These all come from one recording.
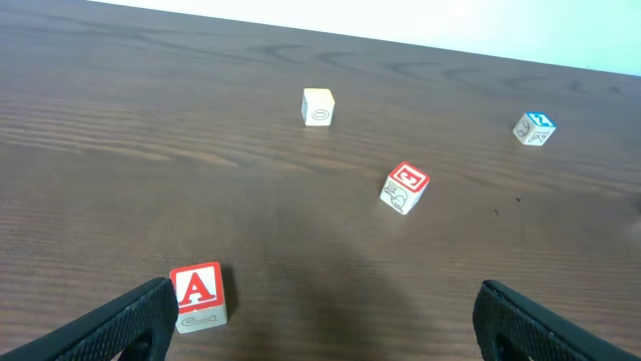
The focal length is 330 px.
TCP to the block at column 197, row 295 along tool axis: 7cm
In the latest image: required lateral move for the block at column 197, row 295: Left
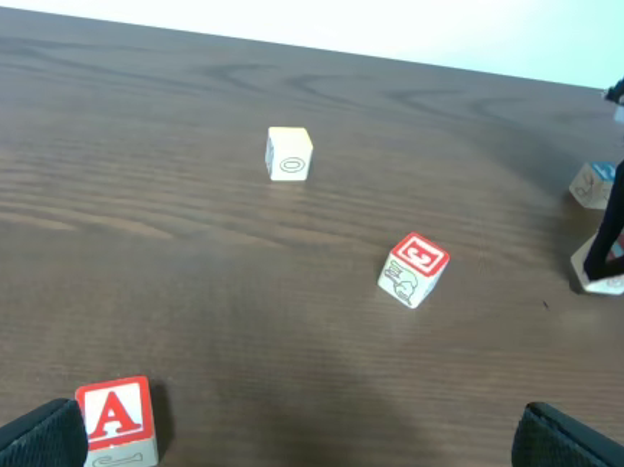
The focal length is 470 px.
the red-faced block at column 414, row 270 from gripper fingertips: 20cm
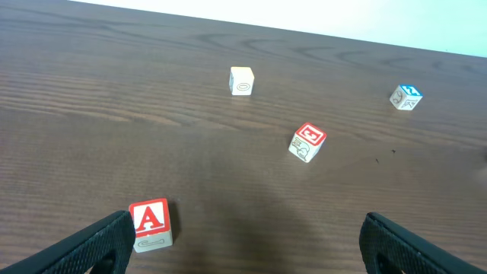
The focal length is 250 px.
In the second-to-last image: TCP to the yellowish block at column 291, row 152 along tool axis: 29cm
